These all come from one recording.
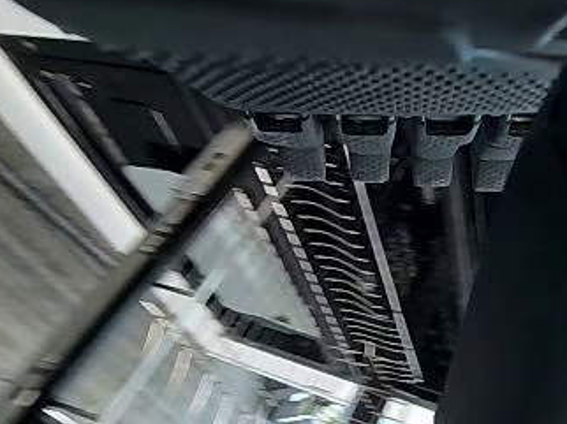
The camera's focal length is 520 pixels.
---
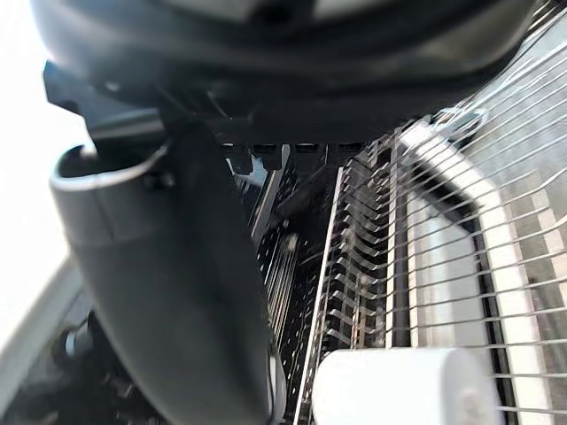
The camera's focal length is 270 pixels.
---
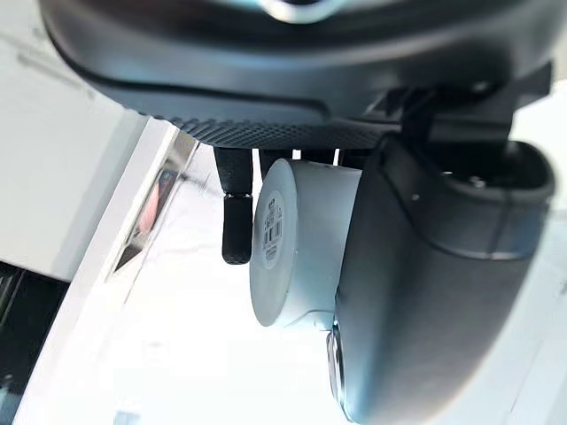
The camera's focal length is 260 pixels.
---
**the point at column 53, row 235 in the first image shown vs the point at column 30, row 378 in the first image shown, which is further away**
point at column 53, row 235 in the first image shown

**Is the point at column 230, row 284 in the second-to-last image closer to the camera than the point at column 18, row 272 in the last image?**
yes

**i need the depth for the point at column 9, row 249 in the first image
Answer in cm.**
81.0

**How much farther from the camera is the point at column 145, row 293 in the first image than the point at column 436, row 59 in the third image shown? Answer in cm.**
33.4

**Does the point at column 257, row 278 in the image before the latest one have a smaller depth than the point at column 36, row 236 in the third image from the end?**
yes

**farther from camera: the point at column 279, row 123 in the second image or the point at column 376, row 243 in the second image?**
point at column 376, row 243 in the second image

